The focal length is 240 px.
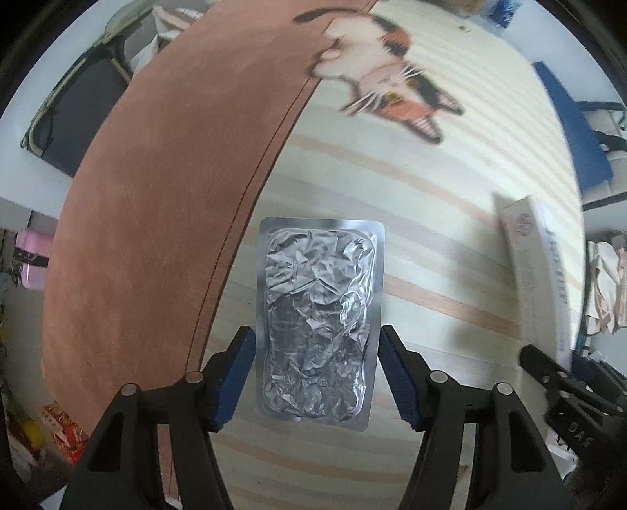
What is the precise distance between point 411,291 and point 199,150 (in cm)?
23.8

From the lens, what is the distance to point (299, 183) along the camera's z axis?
0.197m

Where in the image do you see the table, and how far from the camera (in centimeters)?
[431, 219], 19.7 centimeters

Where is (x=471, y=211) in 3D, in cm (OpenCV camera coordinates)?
(15.3, -5.6, 20.0)

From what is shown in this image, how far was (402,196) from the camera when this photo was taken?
0.198 meters

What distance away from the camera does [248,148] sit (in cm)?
20.0

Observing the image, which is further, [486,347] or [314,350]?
[486,347]

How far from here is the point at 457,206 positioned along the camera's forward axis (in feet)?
0.655

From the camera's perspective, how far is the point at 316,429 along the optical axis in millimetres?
174

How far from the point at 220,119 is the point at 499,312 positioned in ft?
1.146

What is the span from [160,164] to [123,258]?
0.342 feet

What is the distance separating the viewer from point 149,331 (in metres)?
0.179

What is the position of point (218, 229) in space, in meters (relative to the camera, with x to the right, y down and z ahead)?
(-0.084, -0.032, 0.191)

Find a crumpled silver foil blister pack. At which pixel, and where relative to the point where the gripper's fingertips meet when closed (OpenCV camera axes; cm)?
[319,317], offset (0.1, -0.7, 0.0)

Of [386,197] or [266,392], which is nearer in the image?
[266,392]

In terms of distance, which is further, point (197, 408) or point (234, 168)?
point (234, 168)

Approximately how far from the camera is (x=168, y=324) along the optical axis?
181 millimetres

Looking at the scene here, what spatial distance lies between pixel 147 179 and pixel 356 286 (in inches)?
9.23

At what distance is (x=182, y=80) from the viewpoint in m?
0.211
